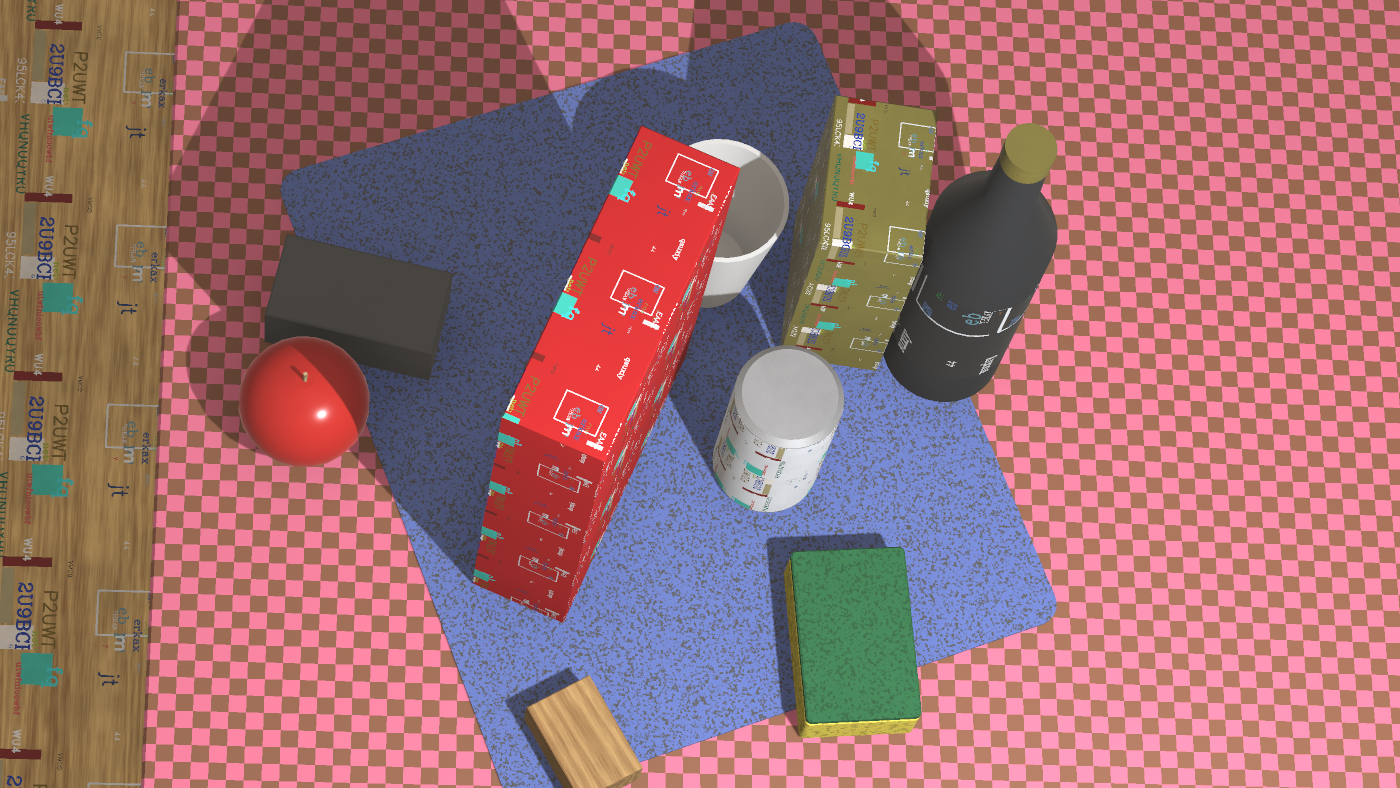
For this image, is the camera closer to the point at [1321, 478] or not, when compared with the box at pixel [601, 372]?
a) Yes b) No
b)
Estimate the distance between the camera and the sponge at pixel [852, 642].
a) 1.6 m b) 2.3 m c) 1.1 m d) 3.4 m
b)
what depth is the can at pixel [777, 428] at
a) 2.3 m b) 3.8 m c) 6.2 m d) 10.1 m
a)
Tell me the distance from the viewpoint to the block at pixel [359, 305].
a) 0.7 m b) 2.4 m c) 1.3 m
b)
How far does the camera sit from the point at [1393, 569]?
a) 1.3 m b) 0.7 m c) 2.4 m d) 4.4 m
c)
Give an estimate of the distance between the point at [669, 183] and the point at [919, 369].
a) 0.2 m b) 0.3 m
b)
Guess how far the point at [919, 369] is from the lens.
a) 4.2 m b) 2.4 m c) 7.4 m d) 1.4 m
b)
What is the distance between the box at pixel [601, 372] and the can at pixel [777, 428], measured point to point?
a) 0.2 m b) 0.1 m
a)
